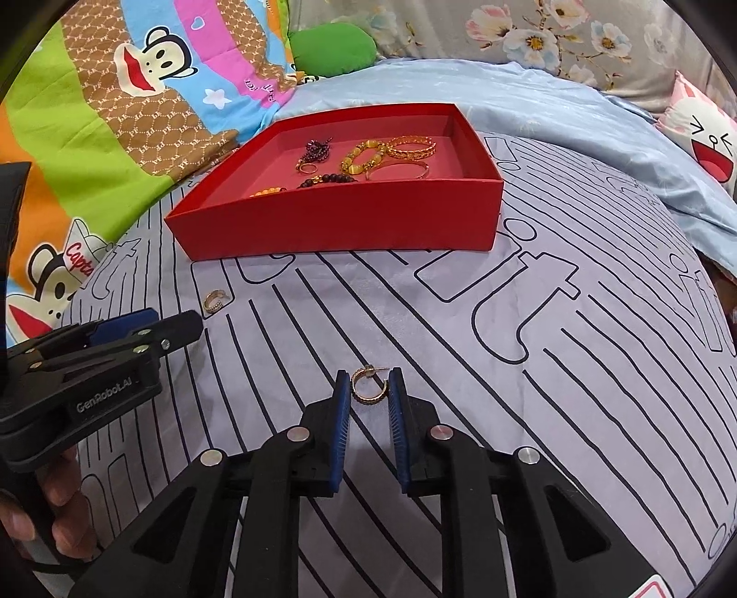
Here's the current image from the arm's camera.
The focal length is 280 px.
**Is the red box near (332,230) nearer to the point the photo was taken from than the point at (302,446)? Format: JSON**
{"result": false}

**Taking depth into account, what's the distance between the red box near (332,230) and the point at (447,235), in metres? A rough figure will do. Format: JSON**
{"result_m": 0.07}

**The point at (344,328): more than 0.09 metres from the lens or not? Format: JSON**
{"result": true}

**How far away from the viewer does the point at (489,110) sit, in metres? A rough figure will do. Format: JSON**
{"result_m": 0.31}

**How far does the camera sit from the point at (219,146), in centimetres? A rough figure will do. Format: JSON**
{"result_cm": 36}

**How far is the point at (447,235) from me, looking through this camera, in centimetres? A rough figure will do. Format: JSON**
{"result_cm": 16}

